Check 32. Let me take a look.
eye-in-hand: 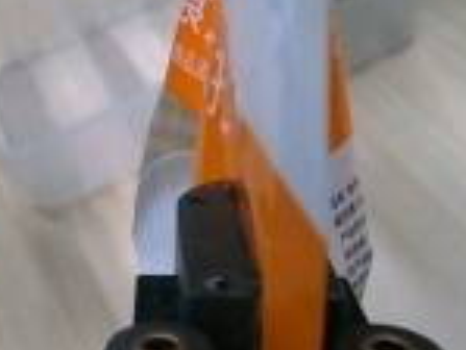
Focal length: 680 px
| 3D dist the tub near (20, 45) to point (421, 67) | 220 millimeters |
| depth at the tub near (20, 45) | 387 millimeters |
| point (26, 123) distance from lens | 358 millimeters |
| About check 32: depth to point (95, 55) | 388 millimeters |
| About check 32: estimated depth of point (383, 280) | 269 millimeters |
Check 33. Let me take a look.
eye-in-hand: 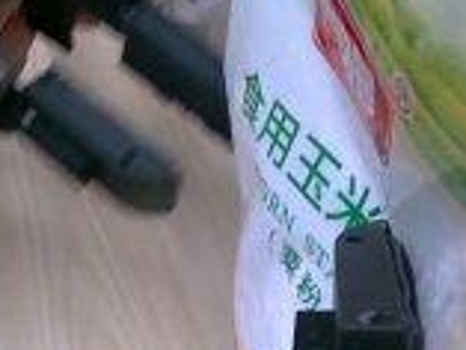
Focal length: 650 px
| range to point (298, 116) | 134 millimeters |
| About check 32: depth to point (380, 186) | 299 millimeters |
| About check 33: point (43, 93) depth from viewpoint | 164 millimeters |
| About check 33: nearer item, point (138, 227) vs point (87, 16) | Point (87, 16) |
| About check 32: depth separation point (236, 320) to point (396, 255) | 200 millimeters |
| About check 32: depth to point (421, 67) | 344 millimeters |
